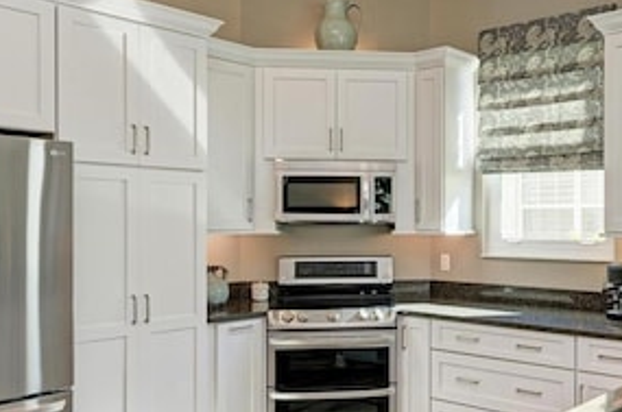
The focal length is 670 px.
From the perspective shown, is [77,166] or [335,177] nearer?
[77,166]

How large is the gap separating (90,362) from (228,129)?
1511mm

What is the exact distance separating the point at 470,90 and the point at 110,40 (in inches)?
82.4

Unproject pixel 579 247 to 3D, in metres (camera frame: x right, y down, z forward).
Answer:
(1.59, 0.25, 3.72)

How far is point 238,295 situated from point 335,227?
0.75 metres

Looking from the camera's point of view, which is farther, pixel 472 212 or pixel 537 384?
pixel 472 212

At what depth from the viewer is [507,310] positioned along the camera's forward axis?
3812 millimetres

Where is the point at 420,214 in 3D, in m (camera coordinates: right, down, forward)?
(0.69, 0.06, 4.10)

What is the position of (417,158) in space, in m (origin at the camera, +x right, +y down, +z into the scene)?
(0.68, -0.30, 4.11)

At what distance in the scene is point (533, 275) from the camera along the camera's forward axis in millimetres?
3922

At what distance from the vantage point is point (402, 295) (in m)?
4.42

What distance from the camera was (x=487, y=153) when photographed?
160 inches

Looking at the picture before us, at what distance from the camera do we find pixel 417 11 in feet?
15.0

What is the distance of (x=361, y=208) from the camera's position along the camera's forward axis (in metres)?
4.06

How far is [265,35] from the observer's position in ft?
15.2

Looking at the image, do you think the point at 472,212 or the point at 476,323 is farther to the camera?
the point at 472,212

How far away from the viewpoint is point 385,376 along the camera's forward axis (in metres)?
3.85

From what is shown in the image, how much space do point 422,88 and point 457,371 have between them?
68.0 inches

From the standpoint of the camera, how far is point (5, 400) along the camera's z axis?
9.55 ft

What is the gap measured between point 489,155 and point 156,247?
2014mm

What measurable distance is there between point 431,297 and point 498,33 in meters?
1.78
